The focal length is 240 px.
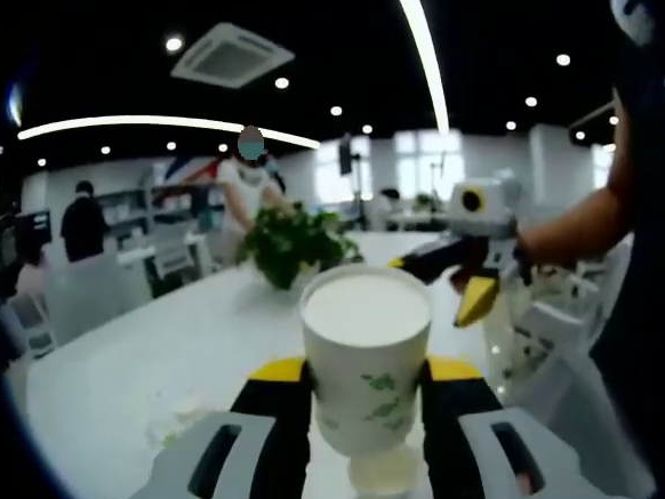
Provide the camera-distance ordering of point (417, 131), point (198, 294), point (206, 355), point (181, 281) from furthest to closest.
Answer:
point (417, 131) > point (181, 281) > point (198, 294) > point (206, 355)

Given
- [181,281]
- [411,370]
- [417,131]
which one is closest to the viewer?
[411,370]

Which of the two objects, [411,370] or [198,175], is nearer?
[411,370]

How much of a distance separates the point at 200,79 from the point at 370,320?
110.84 inches

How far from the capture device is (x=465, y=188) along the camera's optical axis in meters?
0.23

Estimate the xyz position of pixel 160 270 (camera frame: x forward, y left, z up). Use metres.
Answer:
(2.260, 1.967, -0.215)

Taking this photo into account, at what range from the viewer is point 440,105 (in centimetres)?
312.6

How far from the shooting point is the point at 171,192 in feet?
14.01

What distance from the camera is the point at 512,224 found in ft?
0.70

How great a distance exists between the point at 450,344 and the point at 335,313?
1.638ft

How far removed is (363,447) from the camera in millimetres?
92

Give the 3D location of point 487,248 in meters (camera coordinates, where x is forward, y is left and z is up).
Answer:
(0.236, -0.174, 0.002)

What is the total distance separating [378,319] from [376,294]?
0.01 metres

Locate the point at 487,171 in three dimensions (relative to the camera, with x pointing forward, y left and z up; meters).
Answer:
(4.211, -3.223, 1.682)

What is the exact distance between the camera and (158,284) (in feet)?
7.49

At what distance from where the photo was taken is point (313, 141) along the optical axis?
5.58m

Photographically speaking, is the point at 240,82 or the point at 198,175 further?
the point at 198,175

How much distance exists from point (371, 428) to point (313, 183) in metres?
6.12

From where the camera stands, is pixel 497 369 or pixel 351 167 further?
pixel 351 167

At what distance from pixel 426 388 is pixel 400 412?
0.02 m

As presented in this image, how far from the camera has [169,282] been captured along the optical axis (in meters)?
2.42

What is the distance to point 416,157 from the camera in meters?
4.91

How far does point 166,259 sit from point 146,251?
0.29 m
